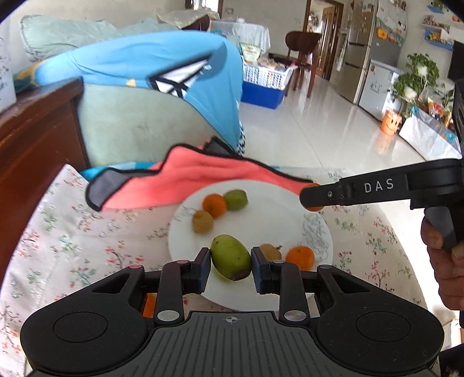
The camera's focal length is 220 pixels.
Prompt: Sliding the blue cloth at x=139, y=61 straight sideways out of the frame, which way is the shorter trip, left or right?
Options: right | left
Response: left

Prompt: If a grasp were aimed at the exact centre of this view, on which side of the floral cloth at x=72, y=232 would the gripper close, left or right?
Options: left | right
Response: right

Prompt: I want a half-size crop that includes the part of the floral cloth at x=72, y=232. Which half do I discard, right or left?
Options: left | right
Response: right

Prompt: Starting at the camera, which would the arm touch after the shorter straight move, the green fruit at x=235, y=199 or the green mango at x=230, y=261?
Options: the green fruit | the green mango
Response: the green mango

